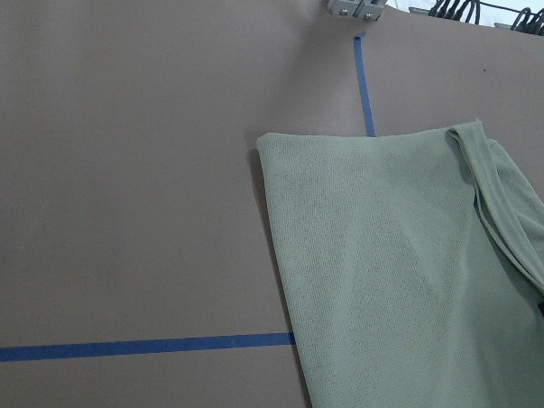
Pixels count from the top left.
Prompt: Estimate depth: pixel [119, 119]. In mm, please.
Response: Its depth is about 391 mm.

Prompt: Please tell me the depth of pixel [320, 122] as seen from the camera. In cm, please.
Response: Roughly 45.2 cm.

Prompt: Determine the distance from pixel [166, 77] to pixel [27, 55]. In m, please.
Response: Approximately 0.126 m.

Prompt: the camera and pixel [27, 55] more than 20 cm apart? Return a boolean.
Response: true

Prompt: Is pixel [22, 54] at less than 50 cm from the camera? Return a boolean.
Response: true

